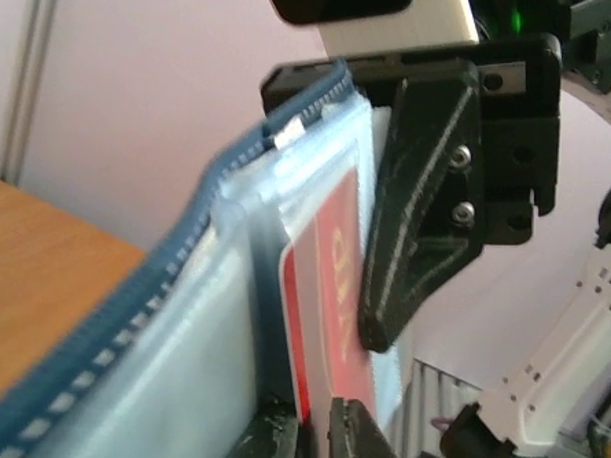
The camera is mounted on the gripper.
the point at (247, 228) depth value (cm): 9
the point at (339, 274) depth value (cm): 11
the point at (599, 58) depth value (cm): 24
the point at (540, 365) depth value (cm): 46
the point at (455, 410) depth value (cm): 76
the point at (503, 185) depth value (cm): 19
